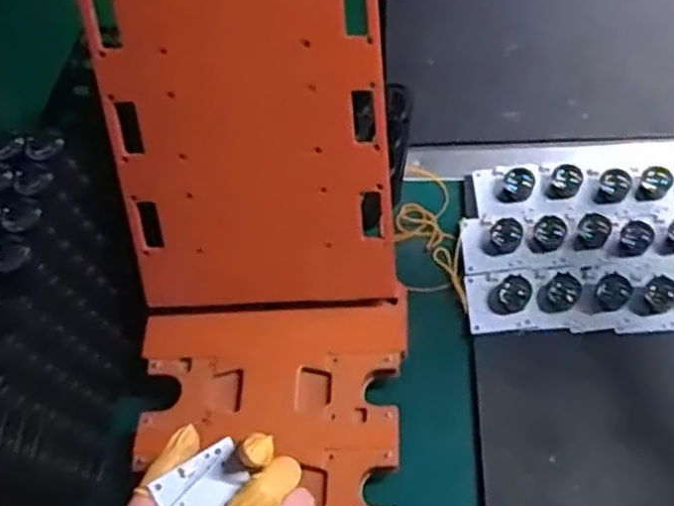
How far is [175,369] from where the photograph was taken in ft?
1.557

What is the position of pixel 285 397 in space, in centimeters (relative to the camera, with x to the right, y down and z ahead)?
(-3.0, 8.9, 45.2)

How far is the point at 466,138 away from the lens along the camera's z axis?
55.8cm

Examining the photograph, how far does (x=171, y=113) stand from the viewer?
42.4 centimetres

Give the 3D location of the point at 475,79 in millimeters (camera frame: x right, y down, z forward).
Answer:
(111, -138, 574)

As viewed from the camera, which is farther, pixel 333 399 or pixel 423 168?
pixel 423 168

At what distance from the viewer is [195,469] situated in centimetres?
38.6

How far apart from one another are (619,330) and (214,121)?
0.291 meters

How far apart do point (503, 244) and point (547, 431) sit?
0.133 m

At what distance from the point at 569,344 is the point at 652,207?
124mm

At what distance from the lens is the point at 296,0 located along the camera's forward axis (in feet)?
1.273

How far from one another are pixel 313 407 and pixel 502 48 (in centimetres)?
33.2

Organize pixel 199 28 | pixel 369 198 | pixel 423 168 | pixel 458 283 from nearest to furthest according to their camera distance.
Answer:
pixel 199 28 < pixel 369 198 < pixel 458 283 < pixel 423 168

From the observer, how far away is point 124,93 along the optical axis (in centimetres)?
42.9

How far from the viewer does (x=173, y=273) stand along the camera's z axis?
471 millimetres

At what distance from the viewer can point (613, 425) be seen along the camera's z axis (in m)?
0.443

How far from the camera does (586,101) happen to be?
1.824ft

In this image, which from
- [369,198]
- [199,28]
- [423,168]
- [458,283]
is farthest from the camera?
[423,168]

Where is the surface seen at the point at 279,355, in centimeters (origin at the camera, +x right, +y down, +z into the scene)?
(-3.5, 6.5, 46.6)

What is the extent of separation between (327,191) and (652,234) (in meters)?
0.232

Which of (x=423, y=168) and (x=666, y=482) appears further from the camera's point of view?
(x=423, y=168)

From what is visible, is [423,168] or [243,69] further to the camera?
[423,168]

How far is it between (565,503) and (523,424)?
5.3cm
